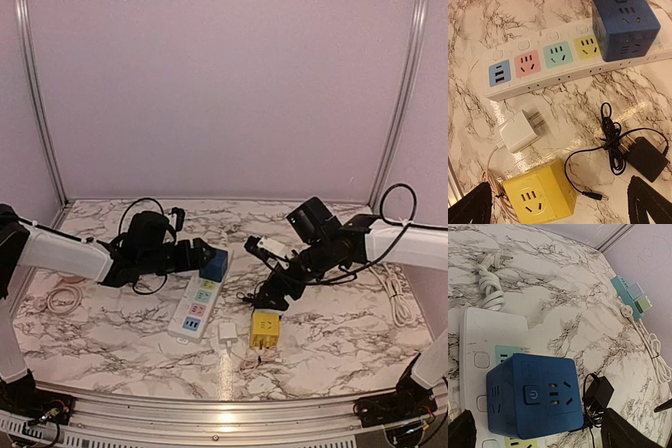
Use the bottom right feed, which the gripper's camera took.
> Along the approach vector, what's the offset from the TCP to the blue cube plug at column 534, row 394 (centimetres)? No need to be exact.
2 centimetres
